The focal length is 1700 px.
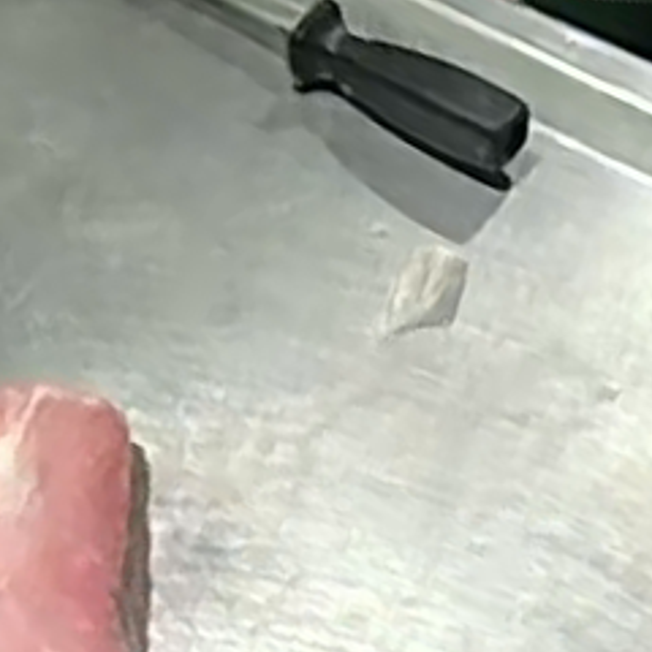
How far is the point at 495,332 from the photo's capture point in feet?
2.427

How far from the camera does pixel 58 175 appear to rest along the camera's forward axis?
799 mm

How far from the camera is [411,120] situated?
0.797 meters

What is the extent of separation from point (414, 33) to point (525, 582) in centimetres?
29.9

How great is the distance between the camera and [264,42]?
33.19 inches

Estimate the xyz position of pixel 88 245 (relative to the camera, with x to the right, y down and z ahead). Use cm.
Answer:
(-10.6, -3.6, 77.2)

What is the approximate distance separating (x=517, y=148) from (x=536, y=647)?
24.2 centimetres

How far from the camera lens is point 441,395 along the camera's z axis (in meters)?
0.721

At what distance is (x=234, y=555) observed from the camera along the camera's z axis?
2.213ft

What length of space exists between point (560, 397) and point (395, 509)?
8.9 centimetres

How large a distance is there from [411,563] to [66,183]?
10.02 inches

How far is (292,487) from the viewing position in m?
0.694

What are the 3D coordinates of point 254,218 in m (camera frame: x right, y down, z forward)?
(-0.033, -0.049, 0.783)

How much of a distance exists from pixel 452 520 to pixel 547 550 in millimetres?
40

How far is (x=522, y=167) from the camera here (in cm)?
79.9

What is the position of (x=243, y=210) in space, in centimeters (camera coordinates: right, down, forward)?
(-3.8, -5.2, 78.4)

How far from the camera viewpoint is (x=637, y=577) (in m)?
0.662

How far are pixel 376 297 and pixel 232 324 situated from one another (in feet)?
0.211
